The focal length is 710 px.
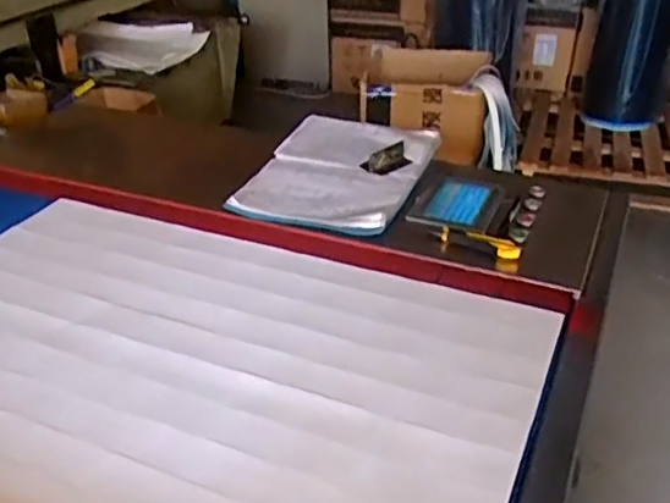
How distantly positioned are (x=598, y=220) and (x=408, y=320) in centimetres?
48.5

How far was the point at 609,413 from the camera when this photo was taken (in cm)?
160.1

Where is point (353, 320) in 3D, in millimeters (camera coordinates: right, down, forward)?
(26, 95, 968)

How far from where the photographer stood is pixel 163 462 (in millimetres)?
784

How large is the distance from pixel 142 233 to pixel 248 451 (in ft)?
1.697

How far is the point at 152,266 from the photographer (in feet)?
3.643

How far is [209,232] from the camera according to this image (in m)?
1.190

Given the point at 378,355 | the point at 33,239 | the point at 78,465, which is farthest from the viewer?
the point at 33,239

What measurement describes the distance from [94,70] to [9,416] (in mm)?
2169

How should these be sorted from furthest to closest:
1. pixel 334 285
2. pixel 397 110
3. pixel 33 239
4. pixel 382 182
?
1. pixel 397 110
2. pixel 382 182
3. pixel 33 239
4. pixel 334 285

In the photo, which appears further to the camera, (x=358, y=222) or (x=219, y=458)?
(x=358, y=222)

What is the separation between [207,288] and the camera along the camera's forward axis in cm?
106.2

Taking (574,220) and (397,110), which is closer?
(574,220)

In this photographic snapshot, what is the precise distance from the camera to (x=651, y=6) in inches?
85.67

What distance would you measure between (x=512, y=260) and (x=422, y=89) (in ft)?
3.896

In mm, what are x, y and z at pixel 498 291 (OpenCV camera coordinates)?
(240, 58, 1038)

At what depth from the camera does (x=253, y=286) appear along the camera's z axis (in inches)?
41.83

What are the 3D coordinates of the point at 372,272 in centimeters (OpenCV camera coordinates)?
(5.7, 3.3, 107.4)

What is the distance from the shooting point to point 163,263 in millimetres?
1120

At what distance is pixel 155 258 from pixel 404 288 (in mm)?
404

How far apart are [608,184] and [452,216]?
1.730 m

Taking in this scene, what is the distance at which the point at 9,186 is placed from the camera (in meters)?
1.344

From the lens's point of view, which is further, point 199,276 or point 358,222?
point 358,222
